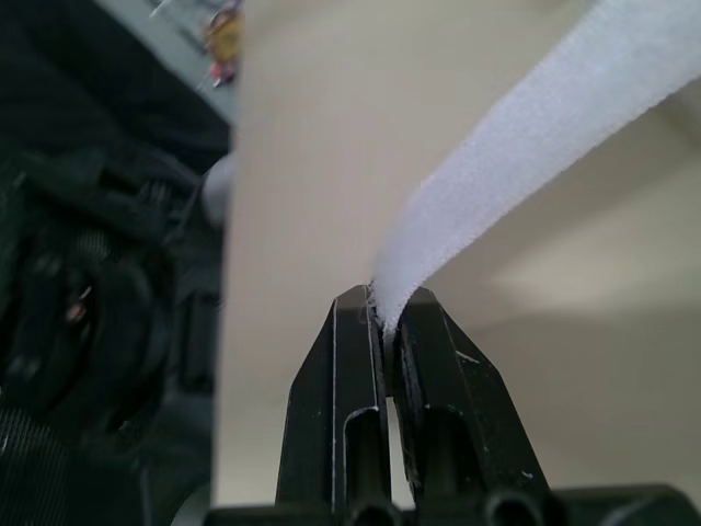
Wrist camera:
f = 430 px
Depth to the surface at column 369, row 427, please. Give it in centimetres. It's about 6.2 centimetres away.
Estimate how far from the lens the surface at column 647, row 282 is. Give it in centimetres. The surface at column 647, row 282 sits about 7.8 centimetres away.
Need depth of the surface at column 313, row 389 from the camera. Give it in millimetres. Somewhere near 66 millimetres.
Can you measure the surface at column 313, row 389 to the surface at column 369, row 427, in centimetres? The distance is about 1.0 centimetres.
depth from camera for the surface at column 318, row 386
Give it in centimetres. Estimated at 6.6 centimetres.
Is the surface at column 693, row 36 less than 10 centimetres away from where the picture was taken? yes
